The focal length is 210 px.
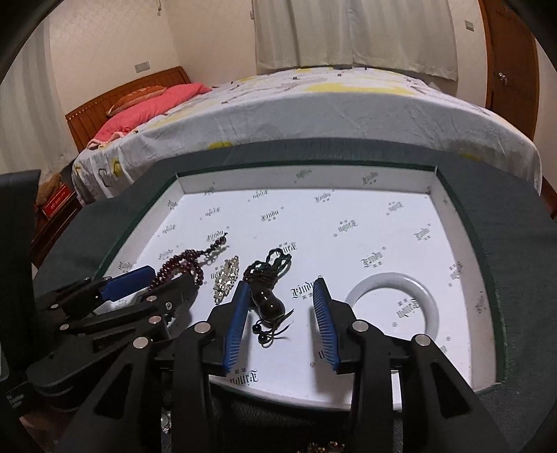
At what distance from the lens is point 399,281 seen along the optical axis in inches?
5.23

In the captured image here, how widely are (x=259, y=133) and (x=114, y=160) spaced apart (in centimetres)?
67.6

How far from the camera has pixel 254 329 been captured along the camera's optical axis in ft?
0.44

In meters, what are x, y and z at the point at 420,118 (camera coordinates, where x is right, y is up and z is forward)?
(0.263, 0.219, 0.297)

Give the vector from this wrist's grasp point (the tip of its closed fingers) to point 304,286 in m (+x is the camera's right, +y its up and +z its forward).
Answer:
(0.016, -0.002, 0.023)

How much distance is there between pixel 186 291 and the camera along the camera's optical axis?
0.462ft

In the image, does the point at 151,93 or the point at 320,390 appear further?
the point at 151,93

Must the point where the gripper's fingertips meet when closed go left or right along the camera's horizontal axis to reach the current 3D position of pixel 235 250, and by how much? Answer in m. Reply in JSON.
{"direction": "left", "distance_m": 0.042}

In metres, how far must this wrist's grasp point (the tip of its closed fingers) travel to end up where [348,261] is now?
0.06

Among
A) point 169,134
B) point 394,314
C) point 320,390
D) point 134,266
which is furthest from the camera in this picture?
point 169,134

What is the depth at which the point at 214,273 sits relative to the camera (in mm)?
175

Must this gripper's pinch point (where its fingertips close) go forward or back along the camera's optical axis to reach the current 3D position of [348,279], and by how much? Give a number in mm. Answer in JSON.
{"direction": "forward", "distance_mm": 20}

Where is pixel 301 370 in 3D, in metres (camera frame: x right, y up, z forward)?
(0.012, -0.083, 0.110)

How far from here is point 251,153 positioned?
38.3 centimetres

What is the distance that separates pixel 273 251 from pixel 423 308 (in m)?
0.13

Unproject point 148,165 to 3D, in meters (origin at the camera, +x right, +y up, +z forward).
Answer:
(-0.439, 0.224, 0.577)

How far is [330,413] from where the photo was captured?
0.09 m

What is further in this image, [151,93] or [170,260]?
[151,93]

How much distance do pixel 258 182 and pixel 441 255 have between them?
0.21 metres

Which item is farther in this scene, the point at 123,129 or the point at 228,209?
the point at 123,129

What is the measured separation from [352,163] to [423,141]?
254 mm

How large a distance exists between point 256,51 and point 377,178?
6.151 feet

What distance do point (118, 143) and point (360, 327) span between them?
0.96 m

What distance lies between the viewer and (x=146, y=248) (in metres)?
0.21

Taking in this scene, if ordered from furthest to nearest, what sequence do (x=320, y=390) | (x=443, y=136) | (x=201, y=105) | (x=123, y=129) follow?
(x=123, y=129) → (x=201, y=105) → (x=443, y=136) → (x=320, y=390)

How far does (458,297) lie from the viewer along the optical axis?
0.374 feet

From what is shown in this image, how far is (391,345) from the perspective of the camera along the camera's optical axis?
0.06m
